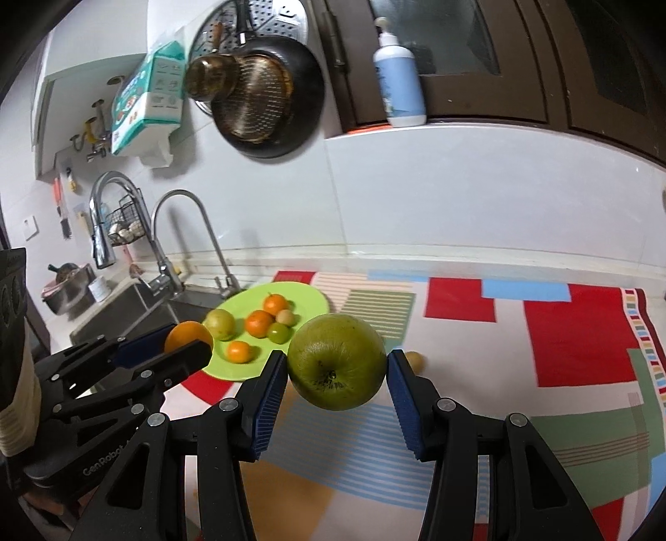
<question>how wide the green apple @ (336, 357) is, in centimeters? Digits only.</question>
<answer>4.4</answer>
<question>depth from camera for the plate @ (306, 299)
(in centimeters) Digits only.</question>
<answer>40.2</answer>
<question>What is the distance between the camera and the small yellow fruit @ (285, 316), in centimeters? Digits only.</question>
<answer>35.9</answer>
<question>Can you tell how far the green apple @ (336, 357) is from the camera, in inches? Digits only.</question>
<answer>4.0</answer>
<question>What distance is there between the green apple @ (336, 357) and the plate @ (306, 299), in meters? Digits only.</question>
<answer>0.303</answer>
